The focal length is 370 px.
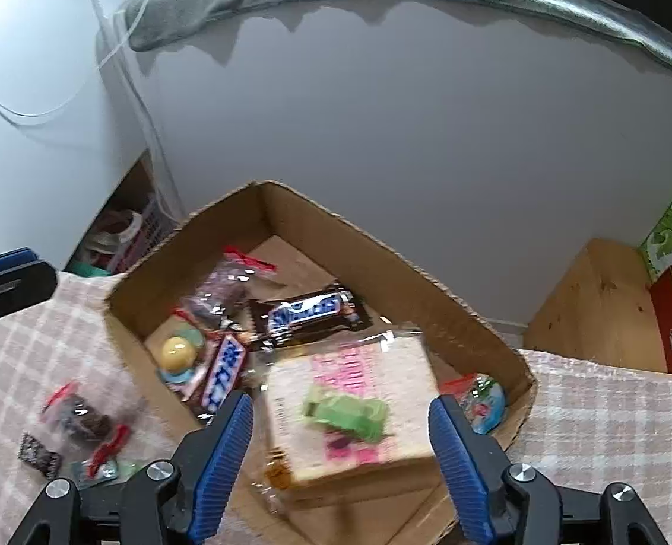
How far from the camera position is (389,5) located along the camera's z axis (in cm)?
40.8

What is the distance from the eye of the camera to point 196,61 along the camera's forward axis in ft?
1.709

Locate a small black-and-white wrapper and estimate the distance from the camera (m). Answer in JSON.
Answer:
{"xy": [39, 454], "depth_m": 0.207}

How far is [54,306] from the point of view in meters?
0.300

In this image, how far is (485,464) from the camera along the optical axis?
74 millimetres

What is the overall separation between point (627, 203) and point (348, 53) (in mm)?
587

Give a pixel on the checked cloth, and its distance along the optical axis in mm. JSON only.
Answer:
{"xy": [603, 424], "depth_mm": 211}

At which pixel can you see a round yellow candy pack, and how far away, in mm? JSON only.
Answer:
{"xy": [178, 353], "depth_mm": 240}

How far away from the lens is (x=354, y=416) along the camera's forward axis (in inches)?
7.42

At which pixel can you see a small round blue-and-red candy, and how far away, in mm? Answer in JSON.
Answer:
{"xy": [484, 398], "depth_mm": 209}

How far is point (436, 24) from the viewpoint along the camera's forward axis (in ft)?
1.368

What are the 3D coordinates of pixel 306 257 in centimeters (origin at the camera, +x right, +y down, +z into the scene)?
(-2.5, -1.3, 31.0)

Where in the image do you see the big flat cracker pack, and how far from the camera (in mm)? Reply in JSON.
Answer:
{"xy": [405, 379], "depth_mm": 206}

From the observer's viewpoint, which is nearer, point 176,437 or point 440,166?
point 176,437

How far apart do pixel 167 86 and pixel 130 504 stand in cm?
69.9

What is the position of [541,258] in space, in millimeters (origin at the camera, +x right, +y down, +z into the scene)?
(462, -41, 736)

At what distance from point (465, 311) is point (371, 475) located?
0.385ft

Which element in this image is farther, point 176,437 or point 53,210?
point 53,210

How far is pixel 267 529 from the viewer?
0.149 metres

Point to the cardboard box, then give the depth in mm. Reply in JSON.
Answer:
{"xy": [389, 264], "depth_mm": 242}

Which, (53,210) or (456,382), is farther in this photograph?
(53,210)

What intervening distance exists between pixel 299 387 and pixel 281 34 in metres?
0.512

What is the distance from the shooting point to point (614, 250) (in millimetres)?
622
